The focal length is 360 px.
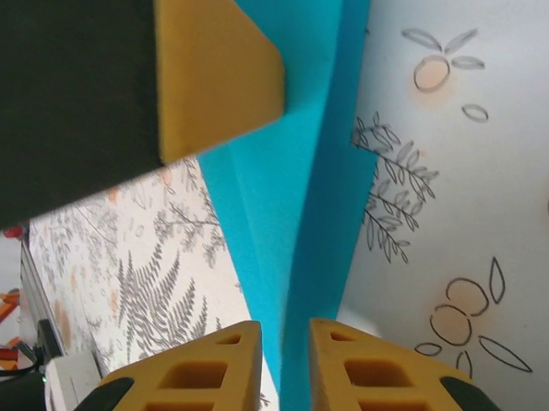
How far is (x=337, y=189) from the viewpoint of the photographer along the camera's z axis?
10.1 centimetres

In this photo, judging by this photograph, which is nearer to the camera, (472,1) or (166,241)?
(472,1)

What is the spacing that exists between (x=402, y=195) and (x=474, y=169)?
1.8 centimetres

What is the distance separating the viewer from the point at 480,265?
0.077 meters

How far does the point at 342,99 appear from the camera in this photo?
0.324ft

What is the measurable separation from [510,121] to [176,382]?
85 millimetres

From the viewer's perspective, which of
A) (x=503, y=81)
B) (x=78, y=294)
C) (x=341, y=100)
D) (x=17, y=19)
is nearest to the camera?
(x=17, y=19)

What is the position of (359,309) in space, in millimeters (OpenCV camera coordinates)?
(24, 29, 102)

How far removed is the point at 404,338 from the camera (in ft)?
0.300

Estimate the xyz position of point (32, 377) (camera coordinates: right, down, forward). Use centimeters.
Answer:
(-25.3, 18.0, 38.3)

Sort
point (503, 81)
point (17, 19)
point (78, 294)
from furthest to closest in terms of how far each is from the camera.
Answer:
point (78, 294) → point (503, 81) → point (17, 19)

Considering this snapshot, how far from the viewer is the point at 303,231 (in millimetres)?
107

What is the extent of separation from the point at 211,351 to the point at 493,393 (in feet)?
0.199

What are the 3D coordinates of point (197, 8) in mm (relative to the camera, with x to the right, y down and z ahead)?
(-12, -32, 59)

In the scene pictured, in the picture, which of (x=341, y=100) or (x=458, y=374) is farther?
(x=341, y=100)

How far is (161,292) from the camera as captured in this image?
20.0cm

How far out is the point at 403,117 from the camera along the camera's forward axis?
0.295 feet

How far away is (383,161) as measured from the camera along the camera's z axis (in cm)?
9.5

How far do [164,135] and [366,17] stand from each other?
0.223 feet

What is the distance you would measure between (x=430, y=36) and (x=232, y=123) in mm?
52

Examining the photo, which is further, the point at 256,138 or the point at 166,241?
the point at 166,241

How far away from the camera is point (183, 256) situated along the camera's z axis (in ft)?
0.589

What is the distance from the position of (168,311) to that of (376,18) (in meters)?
0.168
